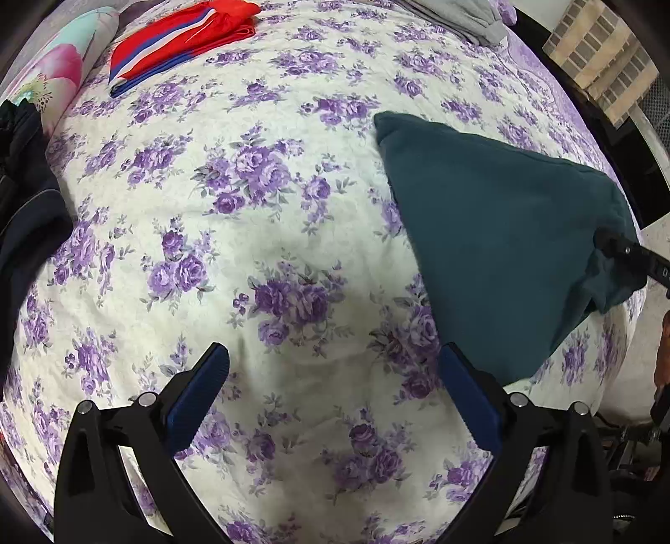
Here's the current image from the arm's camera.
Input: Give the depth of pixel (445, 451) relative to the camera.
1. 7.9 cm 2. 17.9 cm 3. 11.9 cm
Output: 3
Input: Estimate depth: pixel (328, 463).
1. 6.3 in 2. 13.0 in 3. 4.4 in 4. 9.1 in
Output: 3
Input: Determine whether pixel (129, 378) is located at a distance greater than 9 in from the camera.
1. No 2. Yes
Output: 1
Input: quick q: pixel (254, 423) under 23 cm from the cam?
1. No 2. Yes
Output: 2
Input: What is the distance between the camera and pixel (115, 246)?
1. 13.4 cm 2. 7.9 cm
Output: 1
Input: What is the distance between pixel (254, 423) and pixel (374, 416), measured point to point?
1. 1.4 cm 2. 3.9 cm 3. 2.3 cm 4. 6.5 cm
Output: 4
